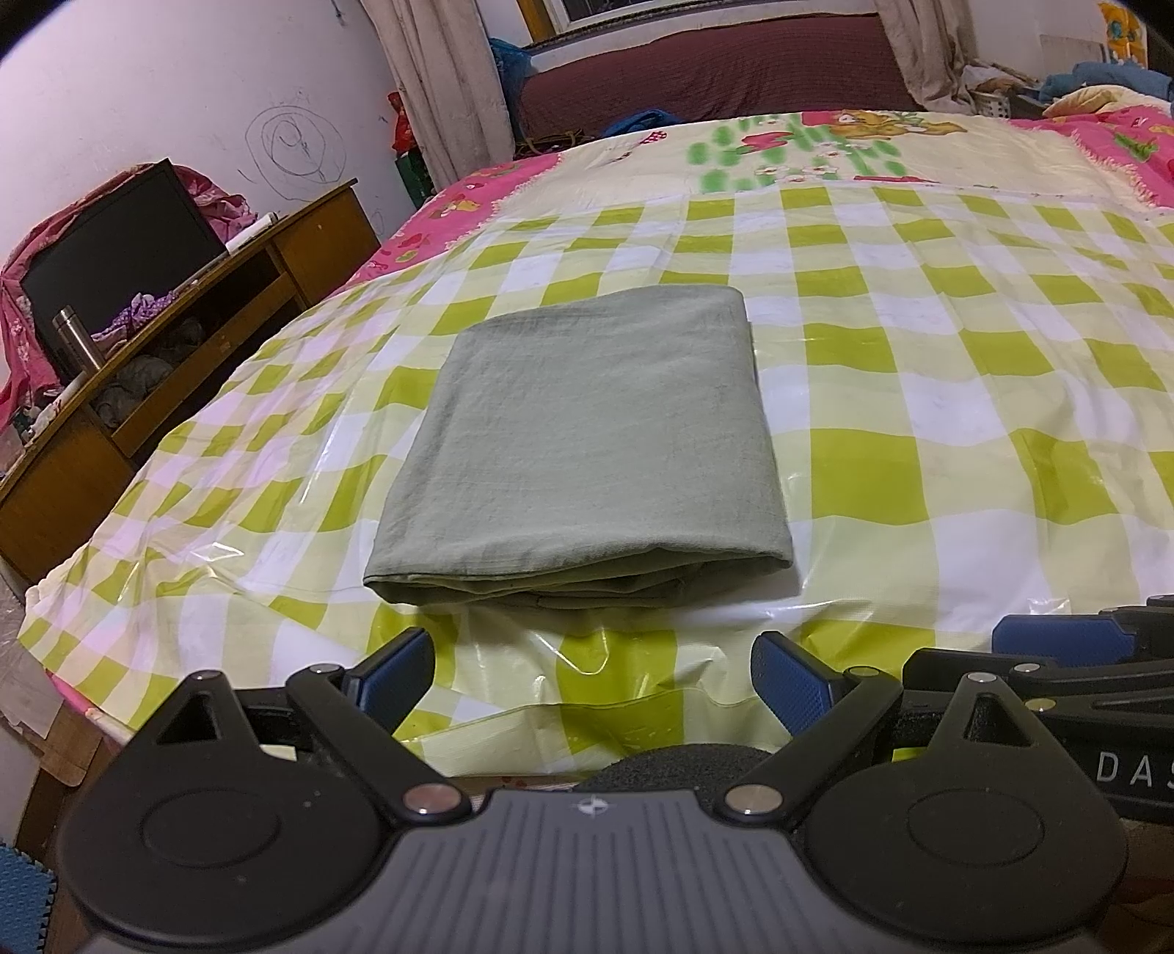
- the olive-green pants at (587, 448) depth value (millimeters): 257
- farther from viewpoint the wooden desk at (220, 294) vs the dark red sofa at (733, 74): dark red sofa
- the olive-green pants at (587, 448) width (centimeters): 18.4
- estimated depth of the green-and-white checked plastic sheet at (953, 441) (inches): 8.8
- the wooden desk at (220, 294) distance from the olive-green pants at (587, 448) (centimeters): 140.2
